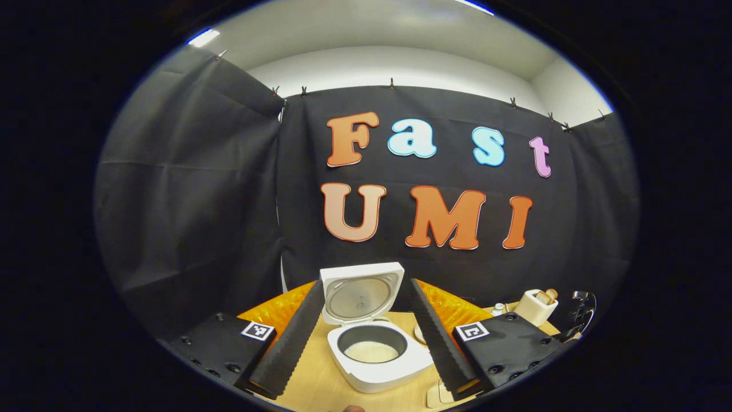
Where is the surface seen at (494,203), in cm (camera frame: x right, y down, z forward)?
(63.1, -2.6, 73.3)

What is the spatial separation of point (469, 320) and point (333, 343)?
1.628ft

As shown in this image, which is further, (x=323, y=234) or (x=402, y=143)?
(x=323, y=234)

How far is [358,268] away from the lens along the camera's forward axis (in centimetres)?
44.1

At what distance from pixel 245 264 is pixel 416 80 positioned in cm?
150.4

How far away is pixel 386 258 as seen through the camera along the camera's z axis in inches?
33.76

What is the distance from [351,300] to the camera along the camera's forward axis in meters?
0.43

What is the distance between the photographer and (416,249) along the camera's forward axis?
821mm

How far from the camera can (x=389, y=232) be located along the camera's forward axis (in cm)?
84.9

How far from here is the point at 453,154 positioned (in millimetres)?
779

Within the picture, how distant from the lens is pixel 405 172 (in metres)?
0.83

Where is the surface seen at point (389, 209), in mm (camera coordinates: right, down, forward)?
(114, 8, 846)

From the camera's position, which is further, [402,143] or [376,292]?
[402,143]

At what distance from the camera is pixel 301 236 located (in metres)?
0.98

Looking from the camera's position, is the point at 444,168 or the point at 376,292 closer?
the point at 376,292

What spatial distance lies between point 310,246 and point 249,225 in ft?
1.20

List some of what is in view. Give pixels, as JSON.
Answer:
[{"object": "opened rice cooker", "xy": [377, 357]}]

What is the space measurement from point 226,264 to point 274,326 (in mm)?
800
